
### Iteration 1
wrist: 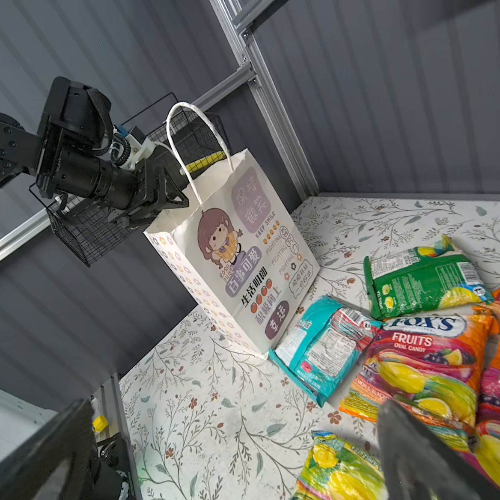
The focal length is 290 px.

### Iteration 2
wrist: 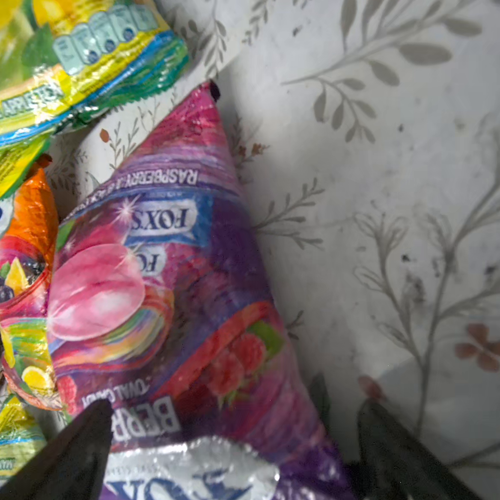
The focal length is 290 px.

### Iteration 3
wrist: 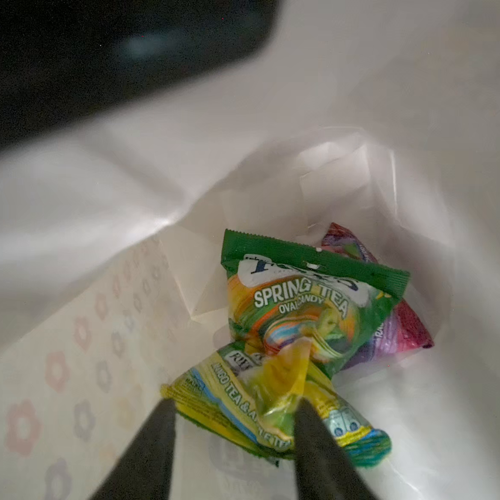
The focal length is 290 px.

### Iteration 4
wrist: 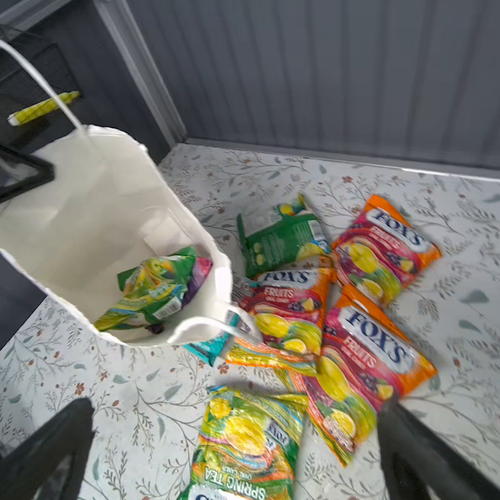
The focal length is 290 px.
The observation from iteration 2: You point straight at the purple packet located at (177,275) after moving 1.8 centimetres left and 3.8 centimetres up.
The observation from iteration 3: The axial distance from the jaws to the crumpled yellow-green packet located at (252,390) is 4.5 centimetres.
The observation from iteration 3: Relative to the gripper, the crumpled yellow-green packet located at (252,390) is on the right.
